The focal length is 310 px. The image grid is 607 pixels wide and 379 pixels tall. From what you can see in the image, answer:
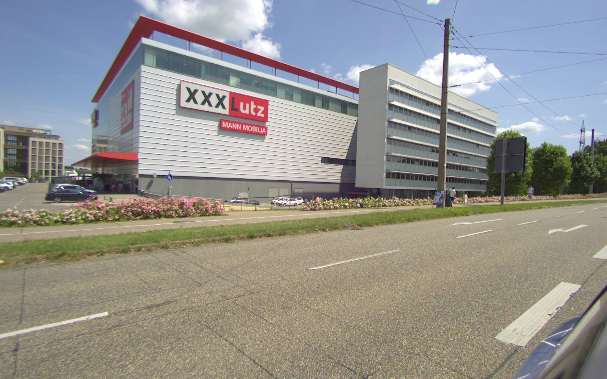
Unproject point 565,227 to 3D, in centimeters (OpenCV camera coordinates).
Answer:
(1002, 152, 1182)

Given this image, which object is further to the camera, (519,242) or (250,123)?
(250,123)

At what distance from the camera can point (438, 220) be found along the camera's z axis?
46.3 ft

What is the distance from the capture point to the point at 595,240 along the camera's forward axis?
29.7 feet

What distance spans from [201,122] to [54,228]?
165 feet

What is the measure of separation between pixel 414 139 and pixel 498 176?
31.0m

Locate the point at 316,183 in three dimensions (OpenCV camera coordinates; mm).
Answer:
(4143, -477, 75107)

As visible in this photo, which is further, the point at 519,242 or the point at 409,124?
the point at 409,124

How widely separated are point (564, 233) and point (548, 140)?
44.4 m

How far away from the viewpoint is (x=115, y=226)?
9912mm

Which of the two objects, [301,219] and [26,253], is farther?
[301,219]

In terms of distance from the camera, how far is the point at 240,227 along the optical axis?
9.50m

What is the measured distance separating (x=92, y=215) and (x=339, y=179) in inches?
2795

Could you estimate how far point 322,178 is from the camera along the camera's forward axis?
75955 mm

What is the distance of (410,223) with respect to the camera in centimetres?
1301

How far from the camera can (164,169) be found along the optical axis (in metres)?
53.2

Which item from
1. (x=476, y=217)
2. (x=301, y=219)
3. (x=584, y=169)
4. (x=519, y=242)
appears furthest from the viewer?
(x=584, y=169)

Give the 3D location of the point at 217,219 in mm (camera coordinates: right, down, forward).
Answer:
(-3134, 1248, 12005)

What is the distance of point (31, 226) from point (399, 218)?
13375 millimetres

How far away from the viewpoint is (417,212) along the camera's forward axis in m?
15.9

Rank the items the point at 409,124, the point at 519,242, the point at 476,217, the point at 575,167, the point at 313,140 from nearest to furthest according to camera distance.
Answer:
the point at 519,242
the point at 476,217
the point at 575,167
the point at 409,124
the point at 313,140

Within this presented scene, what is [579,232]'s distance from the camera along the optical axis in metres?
10.5

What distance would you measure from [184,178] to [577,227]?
5349 centimetres
